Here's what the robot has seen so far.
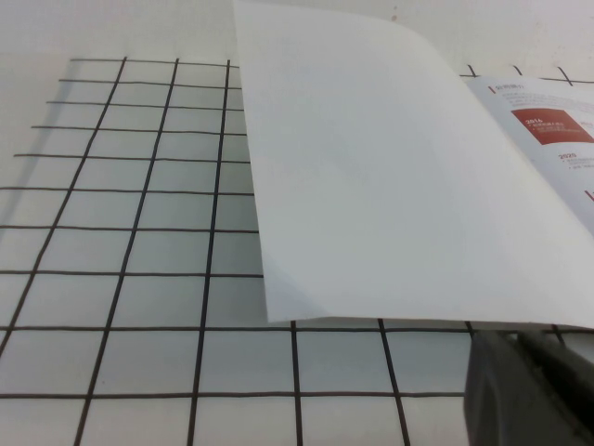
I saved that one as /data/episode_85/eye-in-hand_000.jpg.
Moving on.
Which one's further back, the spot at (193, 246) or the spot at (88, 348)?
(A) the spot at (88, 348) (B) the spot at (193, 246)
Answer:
B
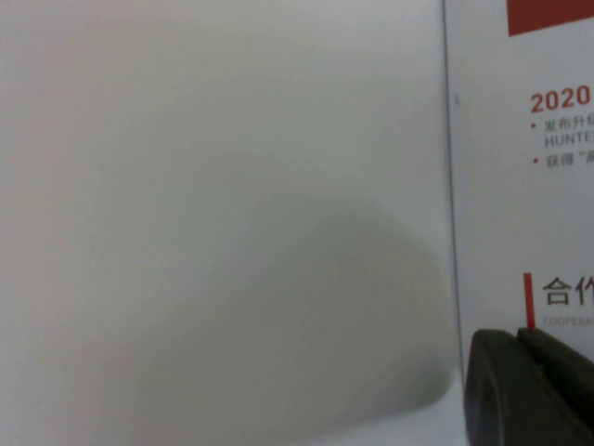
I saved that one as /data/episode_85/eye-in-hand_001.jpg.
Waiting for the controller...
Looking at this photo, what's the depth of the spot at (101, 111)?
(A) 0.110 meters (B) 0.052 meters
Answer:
A
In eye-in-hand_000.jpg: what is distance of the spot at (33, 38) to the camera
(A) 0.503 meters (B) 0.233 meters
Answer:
A
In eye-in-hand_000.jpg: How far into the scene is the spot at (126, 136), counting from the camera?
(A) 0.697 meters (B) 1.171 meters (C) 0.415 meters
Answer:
C
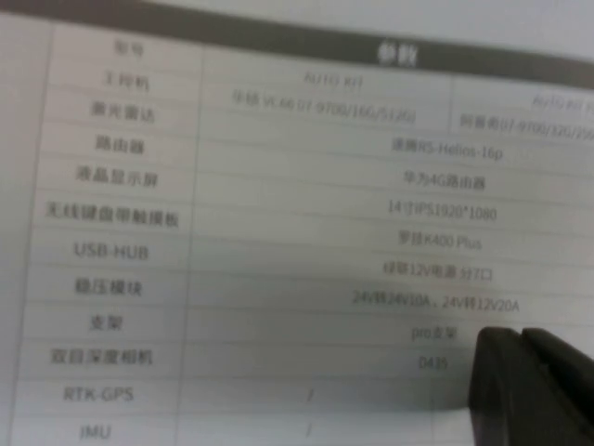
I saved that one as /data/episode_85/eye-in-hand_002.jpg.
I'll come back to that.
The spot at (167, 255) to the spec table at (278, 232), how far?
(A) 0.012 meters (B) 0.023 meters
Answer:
B
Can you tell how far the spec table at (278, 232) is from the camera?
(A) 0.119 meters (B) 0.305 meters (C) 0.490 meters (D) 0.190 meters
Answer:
A
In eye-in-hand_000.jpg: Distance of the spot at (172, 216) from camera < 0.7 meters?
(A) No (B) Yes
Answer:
B
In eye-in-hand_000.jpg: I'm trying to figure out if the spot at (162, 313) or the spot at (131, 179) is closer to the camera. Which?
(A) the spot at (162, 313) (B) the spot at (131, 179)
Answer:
A
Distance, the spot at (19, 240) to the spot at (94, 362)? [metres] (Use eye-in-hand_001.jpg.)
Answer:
0.025 meters
